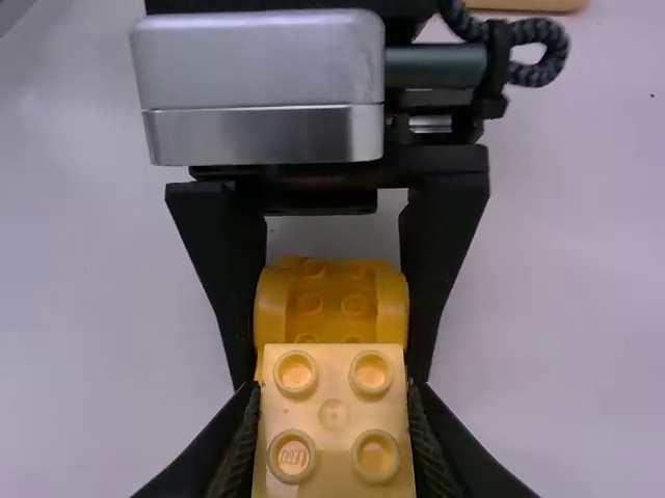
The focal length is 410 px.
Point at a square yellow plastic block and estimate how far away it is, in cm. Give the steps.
Pixel: (334, 425)
Edges: (260, 420), (407, 420)
Apparent span = 407 − 260 = 147 px
Actual span ≈ 3.2 cm
Depth = focal length × actual span ÷ apparent span = 410 × 3.2 ÷ 147 = 8.9 cm
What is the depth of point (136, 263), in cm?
19.7
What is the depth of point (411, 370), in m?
0.145
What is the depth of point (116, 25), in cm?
33.4
